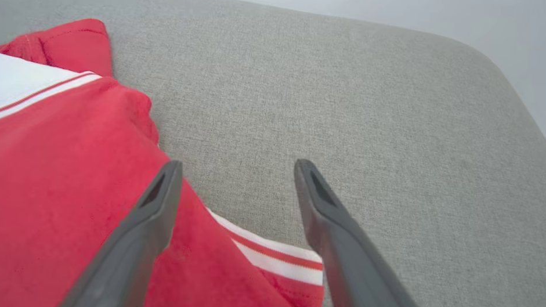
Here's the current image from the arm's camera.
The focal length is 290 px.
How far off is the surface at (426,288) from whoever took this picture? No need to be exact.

about 17 cm

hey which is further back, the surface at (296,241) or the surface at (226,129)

the surface at (226,129)

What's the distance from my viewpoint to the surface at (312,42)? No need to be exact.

about 30 cm

